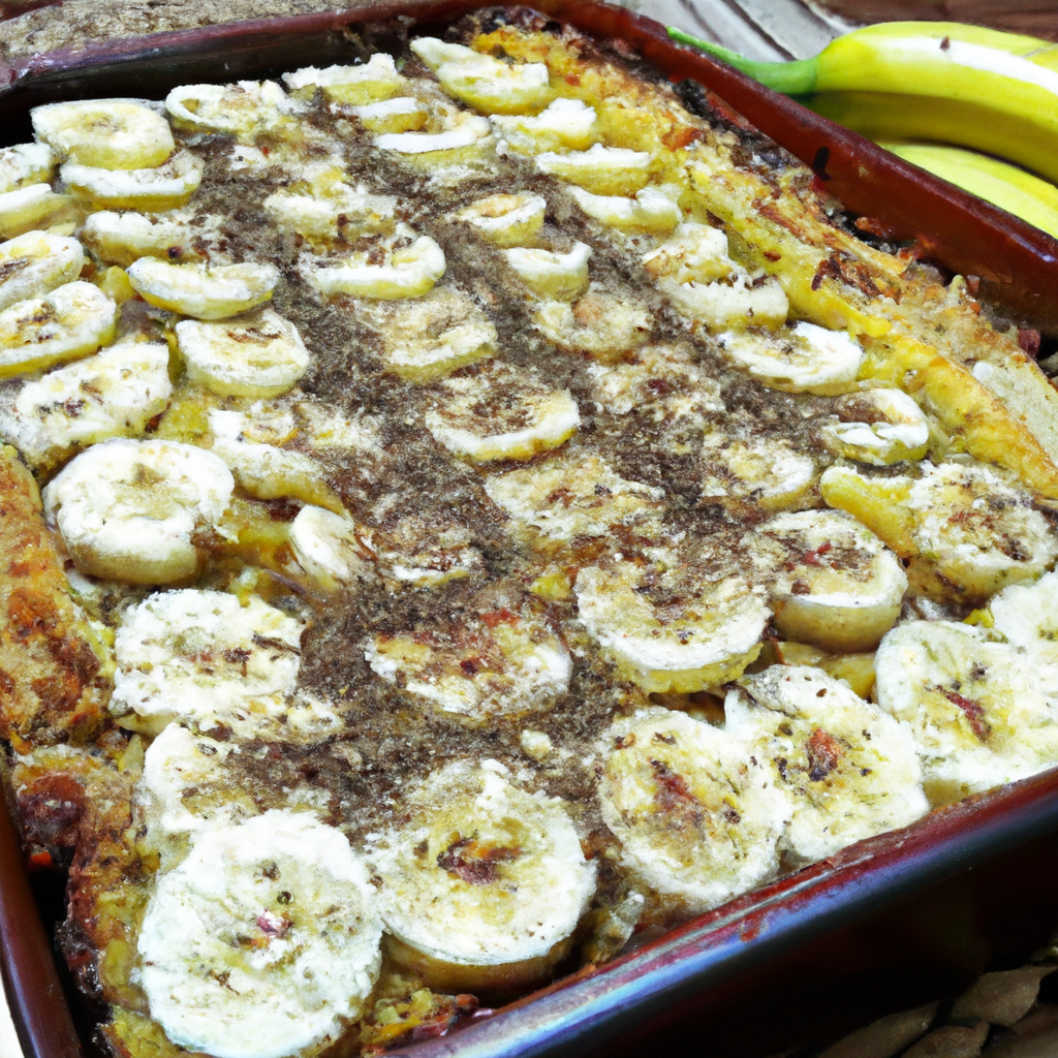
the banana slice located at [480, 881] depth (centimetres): 22.3
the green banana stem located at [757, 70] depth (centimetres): 37.2
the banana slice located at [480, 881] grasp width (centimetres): 3.3
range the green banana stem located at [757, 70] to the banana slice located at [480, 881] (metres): 0.225
